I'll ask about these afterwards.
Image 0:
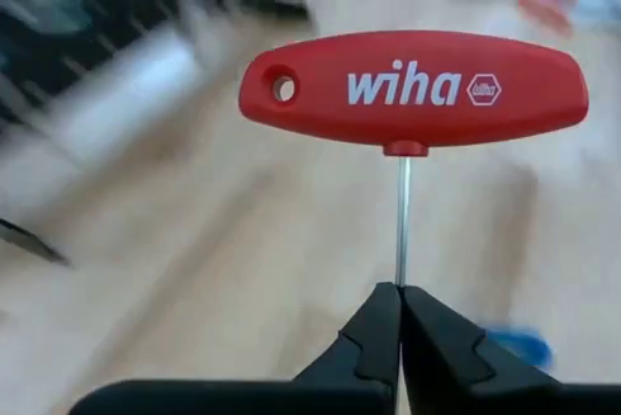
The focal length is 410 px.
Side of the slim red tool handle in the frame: right.
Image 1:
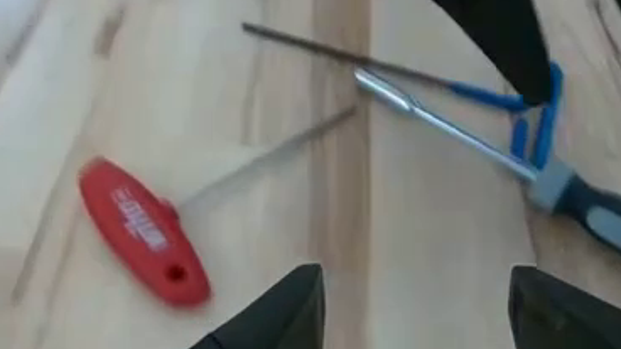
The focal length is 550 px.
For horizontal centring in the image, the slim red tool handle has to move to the right.
